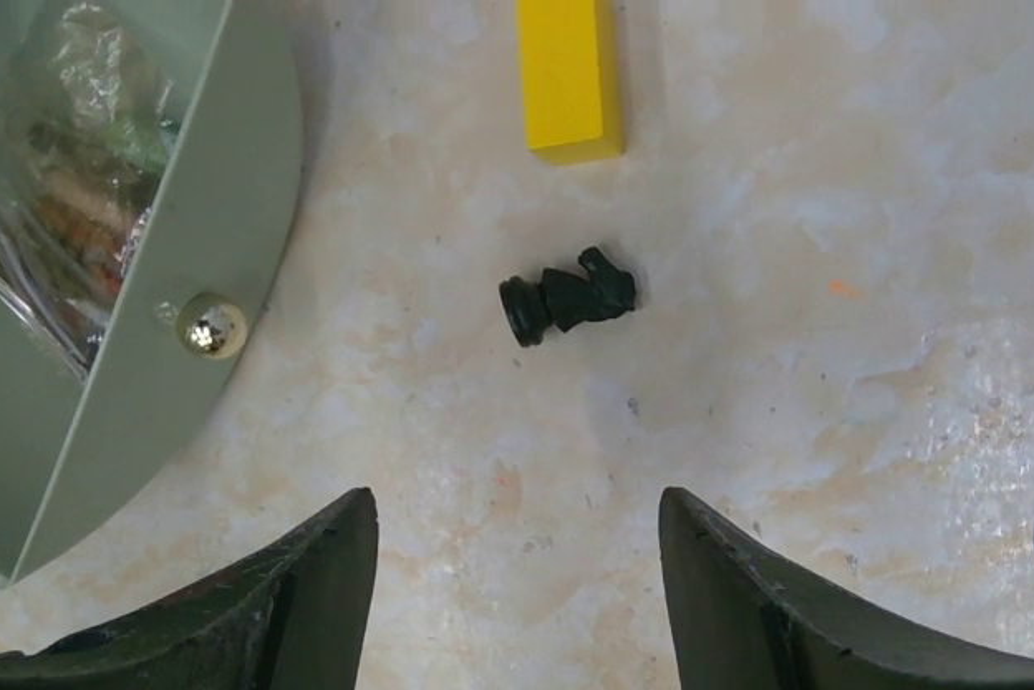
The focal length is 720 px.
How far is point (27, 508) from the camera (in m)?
0.26
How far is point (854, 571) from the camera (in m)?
0.22
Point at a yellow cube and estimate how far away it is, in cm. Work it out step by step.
Location: (559, 40)
Edge pixels: (524, 83), (616, 76)
Size in the image = √((616 − 524)² + (83 − 76)²) = 92 px
True size ≈ 2.9 cm
Depth = focal length × true size / size in the image = 720 × 2.9 / 92 = 22.7 cm
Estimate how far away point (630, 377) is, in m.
0.24
